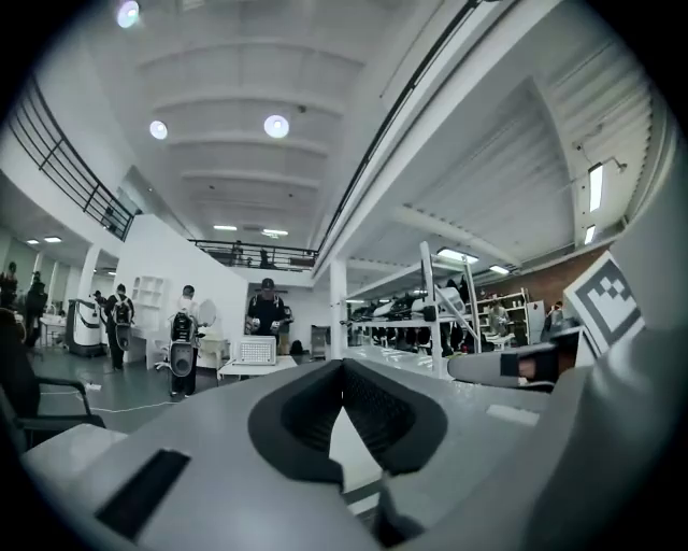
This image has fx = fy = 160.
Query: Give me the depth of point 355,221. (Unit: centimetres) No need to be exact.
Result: 215 centimetres
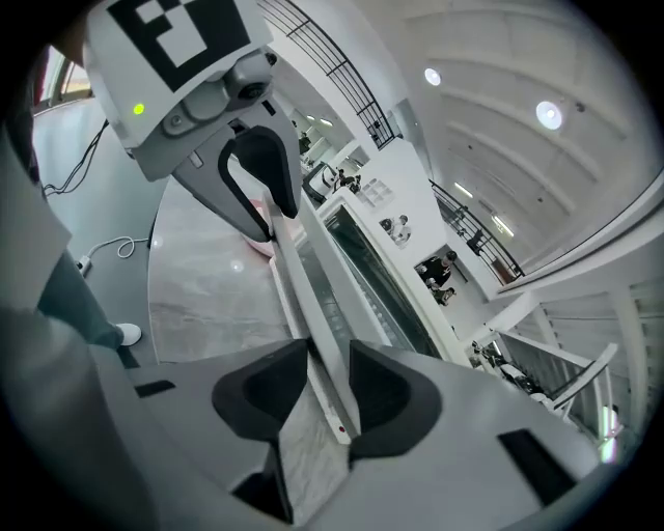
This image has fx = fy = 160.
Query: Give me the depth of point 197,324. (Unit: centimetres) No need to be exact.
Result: 19 centimetres
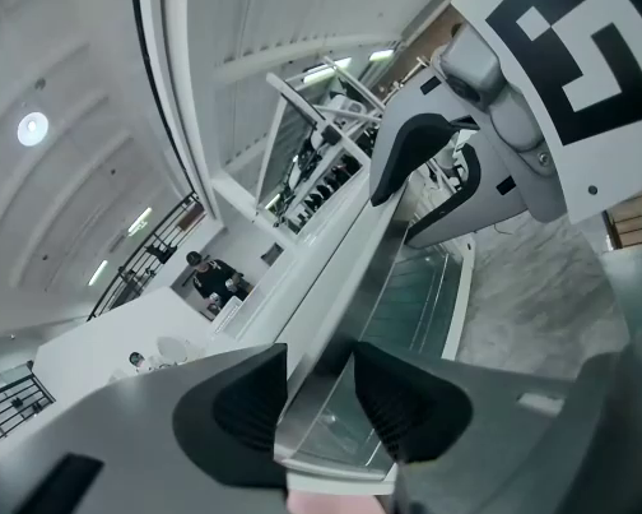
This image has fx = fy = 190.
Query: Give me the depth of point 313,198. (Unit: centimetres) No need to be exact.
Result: 286 centimetres
